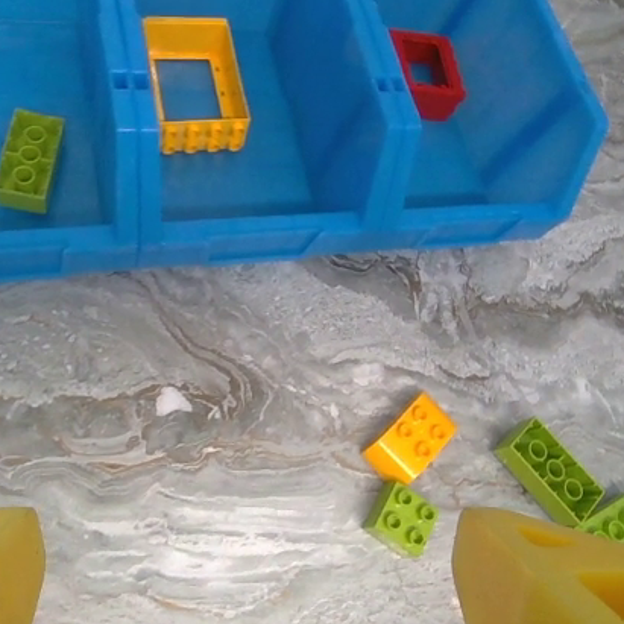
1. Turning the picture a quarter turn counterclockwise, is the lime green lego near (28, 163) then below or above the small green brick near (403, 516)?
below
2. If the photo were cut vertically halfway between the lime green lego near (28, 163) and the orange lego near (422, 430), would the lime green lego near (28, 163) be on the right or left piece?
left
